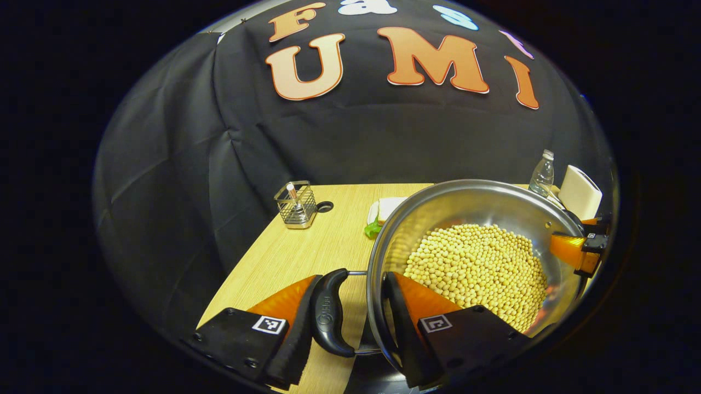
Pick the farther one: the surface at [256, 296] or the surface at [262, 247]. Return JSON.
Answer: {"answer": "surface at [262, 247]"}
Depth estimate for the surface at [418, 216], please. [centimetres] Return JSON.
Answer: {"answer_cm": 18.3}
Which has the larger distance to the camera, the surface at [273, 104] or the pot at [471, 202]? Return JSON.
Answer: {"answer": "surface at [273, 104]"}
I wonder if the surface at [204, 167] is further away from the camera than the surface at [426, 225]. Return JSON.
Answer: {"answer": true}
